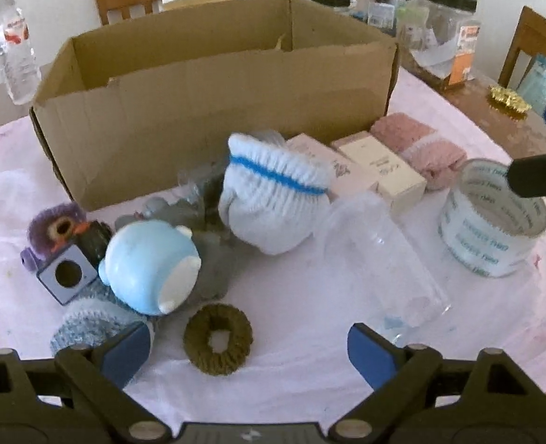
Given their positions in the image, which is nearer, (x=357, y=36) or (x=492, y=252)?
(x=492, y=252)

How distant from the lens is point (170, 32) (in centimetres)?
37.1

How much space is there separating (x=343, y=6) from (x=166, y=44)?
0.34m

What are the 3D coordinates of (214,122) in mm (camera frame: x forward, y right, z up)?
(251, -43, 74)

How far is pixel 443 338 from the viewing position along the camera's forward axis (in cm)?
19.2

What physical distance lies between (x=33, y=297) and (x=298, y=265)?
0.636ft

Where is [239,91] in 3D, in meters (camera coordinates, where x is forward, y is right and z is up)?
(0.239, -0.023, 0.093)

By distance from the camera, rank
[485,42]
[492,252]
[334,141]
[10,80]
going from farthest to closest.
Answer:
1. [485,42]
2. [10,80]
3. [334,141]
4. [492,252]

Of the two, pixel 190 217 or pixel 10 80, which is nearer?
pixel 190 217

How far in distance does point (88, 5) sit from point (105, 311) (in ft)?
4.45

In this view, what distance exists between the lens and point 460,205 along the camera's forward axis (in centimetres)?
21.9

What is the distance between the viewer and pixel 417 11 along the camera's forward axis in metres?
0.40

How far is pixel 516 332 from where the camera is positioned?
18.9cm

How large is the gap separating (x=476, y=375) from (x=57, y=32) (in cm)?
150.5

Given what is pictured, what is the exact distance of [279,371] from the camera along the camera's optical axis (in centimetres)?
18.1

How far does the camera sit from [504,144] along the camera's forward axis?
0.35 meters

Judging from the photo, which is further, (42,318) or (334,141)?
(334,141)

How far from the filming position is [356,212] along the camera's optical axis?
20.7 cm

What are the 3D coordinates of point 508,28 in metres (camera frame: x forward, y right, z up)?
(0.861, 0.815, 0.674)

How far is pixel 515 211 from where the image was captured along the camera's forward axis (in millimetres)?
247

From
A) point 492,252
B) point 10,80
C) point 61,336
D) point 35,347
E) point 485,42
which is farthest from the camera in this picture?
point 485,42

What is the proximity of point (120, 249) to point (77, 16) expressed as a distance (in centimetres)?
135.4

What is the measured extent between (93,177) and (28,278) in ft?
0.31
